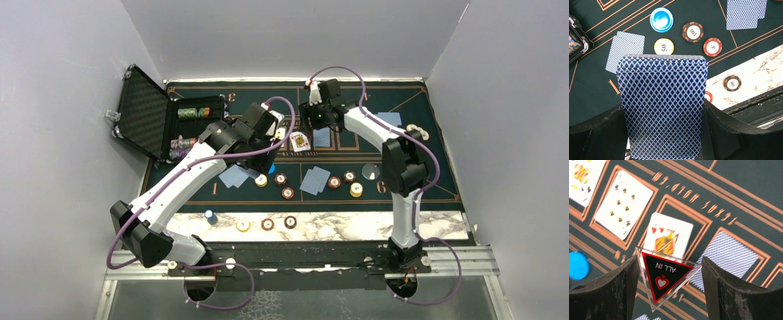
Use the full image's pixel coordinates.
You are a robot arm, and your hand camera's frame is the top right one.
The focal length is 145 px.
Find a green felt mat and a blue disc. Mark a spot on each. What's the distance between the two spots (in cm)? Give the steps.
Green felt mat: at (596, 86), depth ≈ 37.1 cm
Blue disc: at (661, 19), depth ≈ 30.4 cm
Offset across the image ≈ 22.5 cm
Depth offset = 37.1 - 30.4 = 6.7 cm
Total distance = √(offset across the image² + depth offset²) = √(22.5² + 6.7²) = 23.5 cm
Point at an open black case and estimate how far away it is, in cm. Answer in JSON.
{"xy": [585, 41], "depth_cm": 29.8}
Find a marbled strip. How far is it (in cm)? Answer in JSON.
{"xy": [770, 63], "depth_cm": 33.0}
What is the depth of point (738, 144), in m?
0.056
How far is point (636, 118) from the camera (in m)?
0.117
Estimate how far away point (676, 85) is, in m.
0.105
